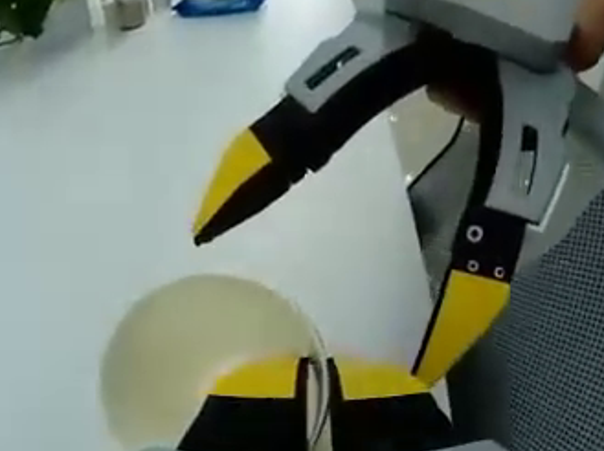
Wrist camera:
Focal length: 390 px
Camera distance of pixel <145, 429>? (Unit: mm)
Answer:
Around 105mm.
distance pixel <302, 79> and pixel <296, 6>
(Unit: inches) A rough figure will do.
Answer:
It comes to 24in.
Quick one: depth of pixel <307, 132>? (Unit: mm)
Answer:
152mm or so.
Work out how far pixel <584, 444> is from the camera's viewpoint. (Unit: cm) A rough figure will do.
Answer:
Estimated at 17cm.
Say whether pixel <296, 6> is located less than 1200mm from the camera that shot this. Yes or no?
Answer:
yes
